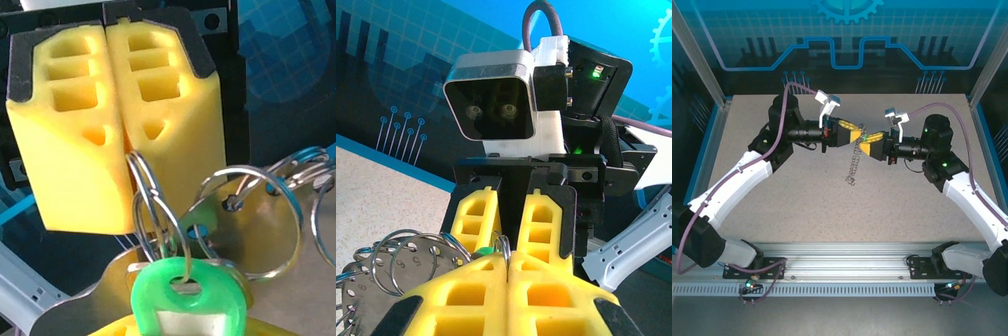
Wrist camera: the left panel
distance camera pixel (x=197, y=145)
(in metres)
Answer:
Roughly 0.090 m.
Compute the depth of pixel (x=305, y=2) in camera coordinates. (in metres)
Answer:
0.703 m from the camera.
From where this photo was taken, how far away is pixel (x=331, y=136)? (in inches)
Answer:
31.4 in, roughly.
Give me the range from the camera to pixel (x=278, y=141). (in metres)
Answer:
Looks like 0.790 m.
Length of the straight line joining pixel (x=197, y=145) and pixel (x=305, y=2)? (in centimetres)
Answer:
It comes to 71.8 cm.
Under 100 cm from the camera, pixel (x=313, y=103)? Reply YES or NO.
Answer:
YES
